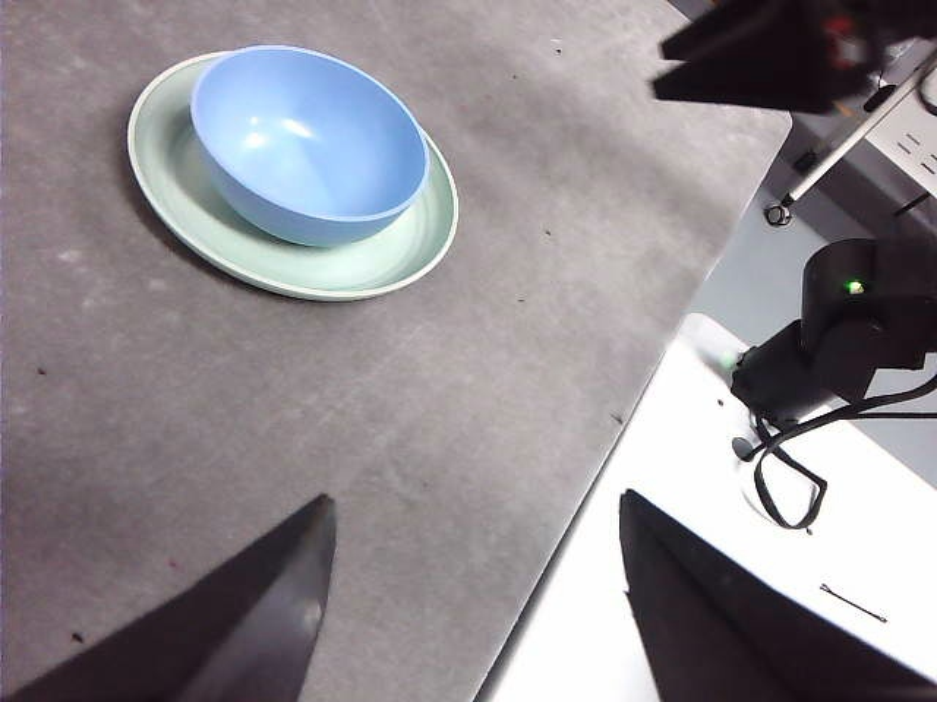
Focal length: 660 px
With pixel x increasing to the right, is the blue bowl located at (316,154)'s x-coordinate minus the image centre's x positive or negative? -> negative
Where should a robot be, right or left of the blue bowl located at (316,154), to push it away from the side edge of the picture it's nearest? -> left
